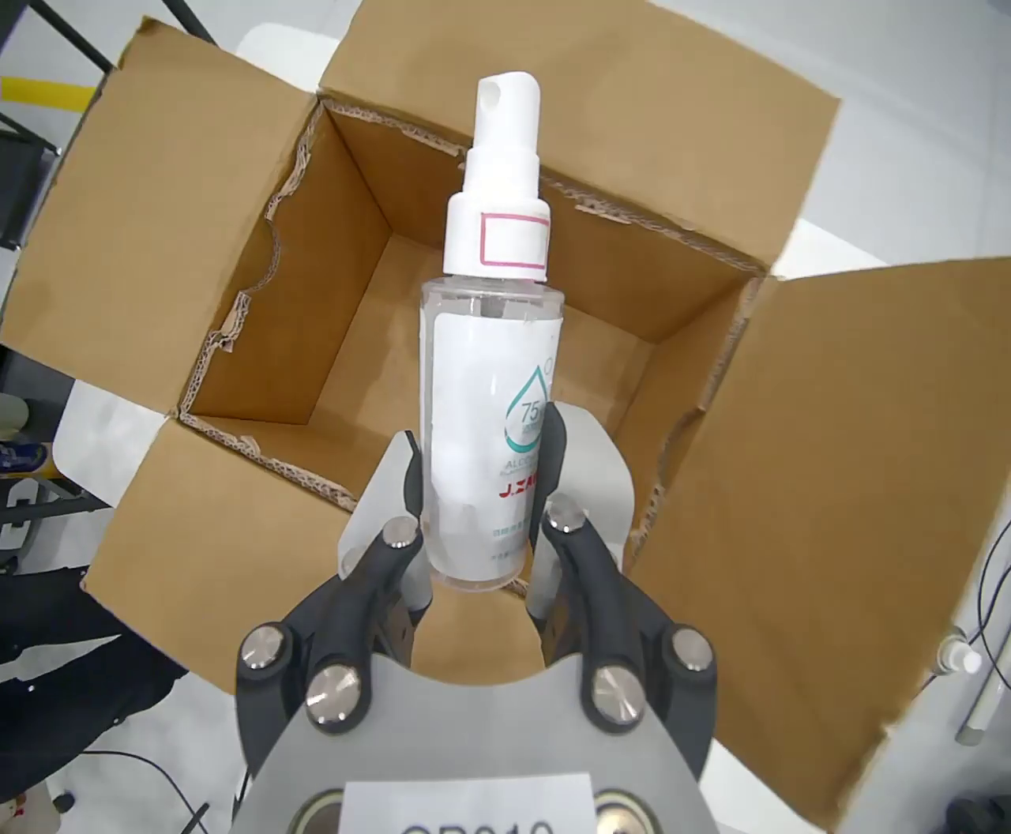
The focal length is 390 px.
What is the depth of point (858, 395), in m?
0.166
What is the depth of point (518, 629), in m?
0.212
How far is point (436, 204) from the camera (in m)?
0.306
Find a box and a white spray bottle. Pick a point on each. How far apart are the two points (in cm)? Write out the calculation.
Box: at (233, 247), depth ≈ 23.4 cm
White spray bottle: at (490, 320), depth ≈ 8.9 cm
Offset in the image plane ≈ 18.1 cm
Depth offset = 23.4 − 8.9 = 14.5 cm
Total distance = √(offset in the image plane² + depth offset²) = √(18.1² + 14.5²) = 23.2 cm
